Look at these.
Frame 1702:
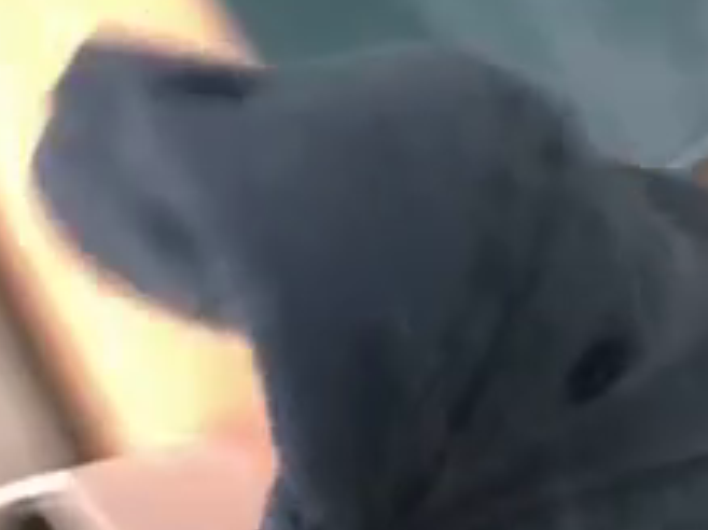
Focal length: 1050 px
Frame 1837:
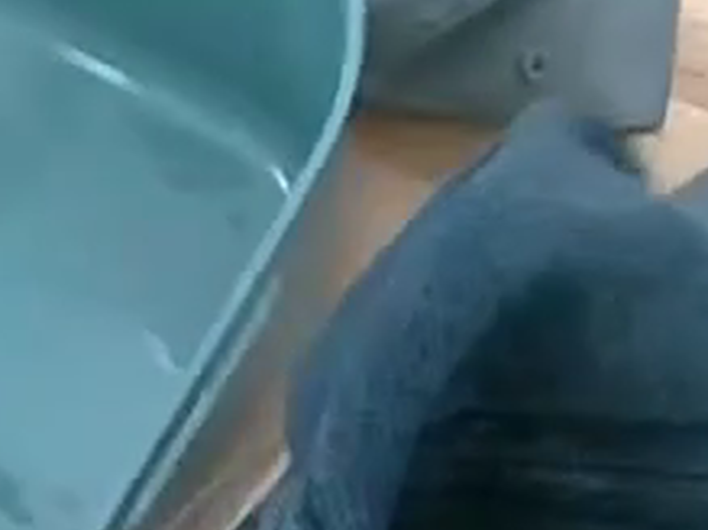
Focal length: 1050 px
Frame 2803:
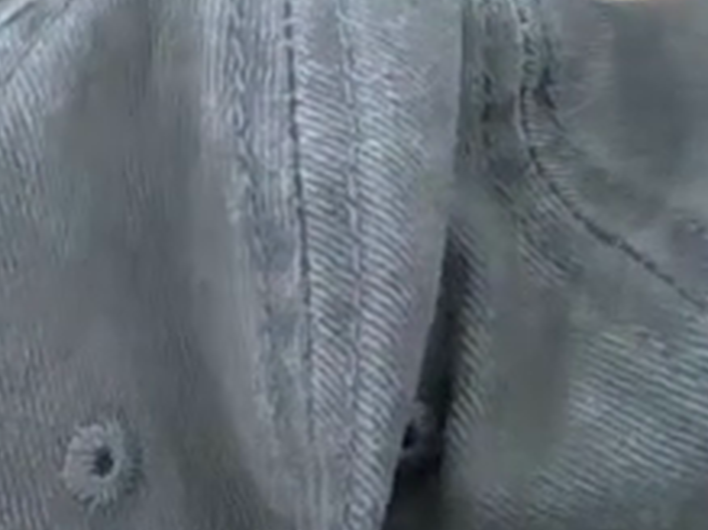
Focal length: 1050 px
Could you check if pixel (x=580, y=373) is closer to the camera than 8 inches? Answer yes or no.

yes

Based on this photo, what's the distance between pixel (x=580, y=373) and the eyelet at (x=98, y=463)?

The eyelet at (x=98, y=463) lies at a distance from pixel (x=580, y=373) of about 2.0 inches.

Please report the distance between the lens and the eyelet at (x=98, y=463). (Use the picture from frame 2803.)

Measured from the camera, the eyelet at (x=98, y=463) is 4.2 inches away.

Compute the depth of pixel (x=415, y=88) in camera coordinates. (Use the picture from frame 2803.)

Pixel (x=415, y=88) appears at a camera distance of 4.1 inches.

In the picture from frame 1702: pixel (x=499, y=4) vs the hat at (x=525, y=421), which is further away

Of the two, pixel (x=499, y=4) and the hat at (x=525, y=421), the farther is pixel (x=499, y=4).

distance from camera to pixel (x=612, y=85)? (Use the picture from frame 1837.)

Pixel (x=612, y=85) sits 9.6 inches from the camera.

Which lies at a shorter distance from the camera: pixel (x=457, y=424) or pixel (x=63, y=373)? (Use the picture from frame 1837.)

Of pixel (x=457, y=424) and pixel (x=63, y=373), the one in front from the camera's view is pixel (x=457, y=424).

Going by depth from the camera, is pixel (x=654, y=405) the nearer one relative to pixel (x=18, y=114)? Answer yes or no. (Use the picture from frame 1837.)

yes

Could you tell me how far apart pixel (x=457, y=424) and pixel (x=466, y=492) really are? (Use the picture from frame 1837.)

The segment joining pixel (x=457, y=424) and pixel (x=466, y=492) has a length of 0.3 inches.

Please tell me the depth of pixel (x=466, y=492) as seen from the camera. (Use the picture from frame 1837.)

Pixel (x=466, y=492) has a depth from the camera of 4.4 inches.

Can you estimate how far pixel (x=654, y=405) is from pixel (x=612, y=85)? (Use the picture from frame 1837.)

A string stretched from pixel (x=612, y=85) to pixel (x=654, y=405) would measure 5.7 inches.

